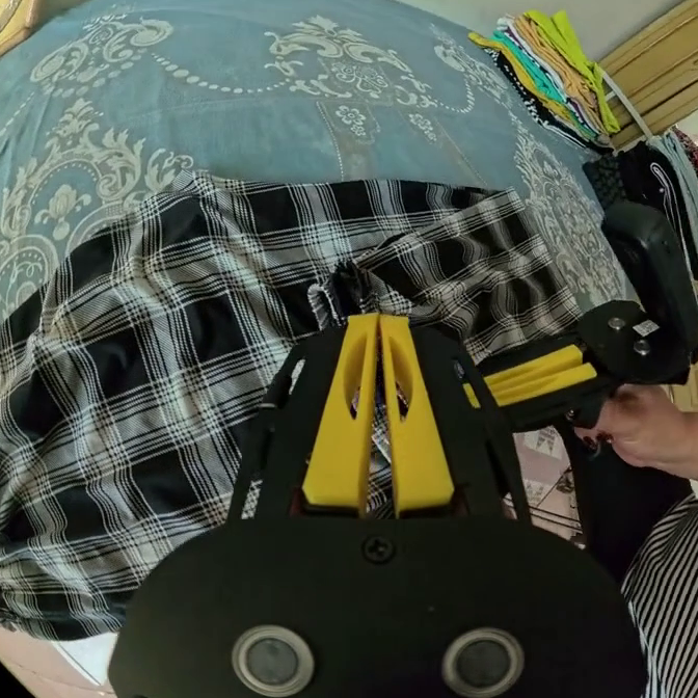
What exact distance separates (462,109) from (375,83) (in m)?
0.253

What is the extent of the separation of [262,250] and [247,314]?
7.6 centimetres

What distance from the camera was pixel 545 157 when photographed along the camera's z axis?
25.89 inches

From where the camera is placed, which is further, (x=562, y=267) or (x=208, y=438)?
(x=562, y=267)

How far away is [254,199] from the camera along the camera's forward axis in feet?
1.037

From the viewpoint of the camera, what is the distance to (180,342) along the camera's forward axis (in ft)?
0.889

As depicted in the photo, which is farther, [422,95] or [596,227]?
[596,227]

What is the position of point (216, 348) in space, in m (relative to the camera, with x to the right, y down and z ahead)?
(-0.135, 0.001, 0.283)

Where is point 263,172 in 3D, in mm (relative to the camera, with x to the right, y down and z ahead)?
(-124, -240, 352)

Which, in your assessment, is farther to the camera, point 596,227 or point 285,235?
point 596,227

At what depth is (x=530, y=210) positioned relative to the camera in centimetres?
54.9

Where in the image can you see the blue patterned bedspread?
[219, 71]

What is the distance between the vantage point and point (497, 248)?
1.464 ft

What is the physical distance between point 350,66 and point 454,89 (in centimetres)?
31.9

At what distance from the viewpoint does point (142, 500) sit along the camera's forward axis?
0.229 meters

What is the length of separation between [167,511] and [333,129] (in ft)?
1.867

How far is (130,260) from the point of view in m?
0.250

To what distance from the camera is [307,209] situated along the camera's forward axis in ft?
1.113
